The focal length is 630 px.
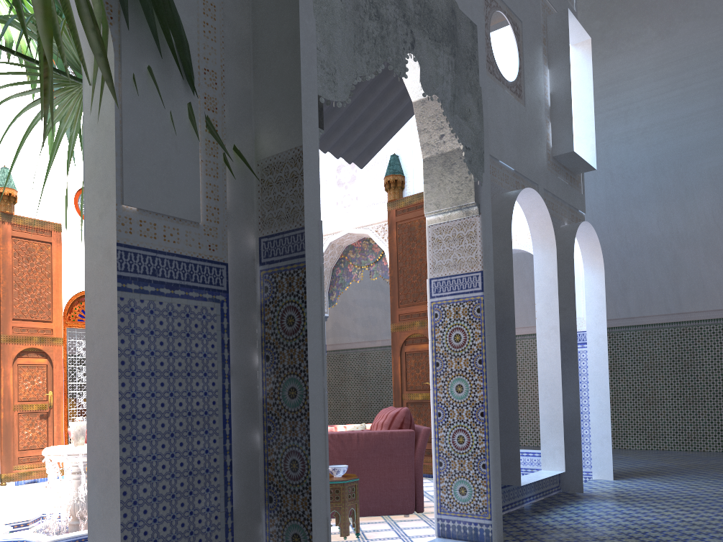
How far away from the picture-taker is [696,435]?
6182mm

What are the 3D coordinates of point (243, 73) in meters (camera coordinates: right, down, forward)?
(-0.39, -0.65, 2.22)

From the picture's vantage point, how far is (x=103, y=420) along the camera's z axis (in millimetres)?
1507

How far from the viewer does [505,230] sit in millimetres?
3450

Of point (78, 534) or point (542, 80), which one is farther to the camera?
point (542, 80)

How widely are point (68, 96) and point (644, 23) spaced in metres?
6.64

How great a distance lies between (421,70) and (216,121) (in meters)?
0.90

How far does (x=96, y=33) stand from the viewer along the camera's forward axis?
116cm

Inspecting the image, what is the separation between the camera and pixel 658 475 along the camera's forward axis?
4.57 metres

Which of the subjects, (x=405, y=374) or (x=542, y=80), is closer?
(x=542, y=80)

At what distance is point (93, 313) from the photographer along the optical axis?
1.58 m

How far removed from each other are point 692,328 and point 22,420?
21.6ft

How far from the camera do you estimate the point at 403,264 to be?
19.0 ft

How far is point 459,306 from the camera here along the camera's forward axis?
286 centimetres

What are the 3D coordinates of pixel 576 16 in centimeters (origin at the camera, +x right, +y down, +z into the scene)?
(165, -192, 519)

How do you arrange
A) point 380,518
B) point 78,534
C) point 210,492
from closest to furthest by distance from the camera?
point 210,492 → point 78,534 → point 380,518

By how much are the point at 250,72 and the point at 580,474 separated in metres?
3.13

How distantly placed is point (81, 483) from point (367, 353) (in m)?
5.57

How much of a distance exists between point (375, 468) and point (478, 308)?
4.64ft

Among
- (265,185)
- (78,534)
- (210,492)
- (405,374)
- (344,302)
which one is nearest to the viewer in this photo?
(210,492)

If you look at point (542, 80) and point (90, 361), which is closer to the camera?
point (90, 361)

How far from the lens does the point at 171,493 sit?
1708mm

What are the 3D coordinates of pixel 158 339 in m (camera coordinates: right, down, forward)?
(-0.57, 0.19, 1.76)
